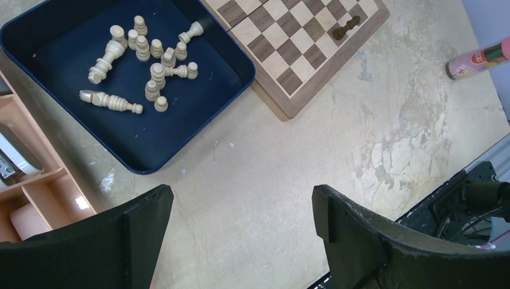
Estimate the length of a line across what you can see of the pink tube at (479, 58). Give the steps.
Physical size ≈ 3.8 cm
Opposite edges: (476, 50), (483, 69)
Apparent size = √((483 − 476)² + (69 − 50)²) = 20 px
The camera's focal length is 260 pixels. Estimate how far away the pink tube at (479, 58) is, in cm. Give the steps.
Depth = focal length × physical size ÷ apparent size = 260 × 3.8 ÷ 20 = 49.4 cm
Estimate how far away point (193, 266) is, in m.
0.317
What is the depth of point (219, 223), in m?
0.334
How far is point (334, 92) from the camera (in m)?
0.420
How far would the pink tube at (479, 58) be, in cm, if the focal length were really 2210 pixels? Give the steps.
Depth = focal length × physical size ÷ apparent size = 2210 × 3.8 ÷ 20 = 419.9 cm
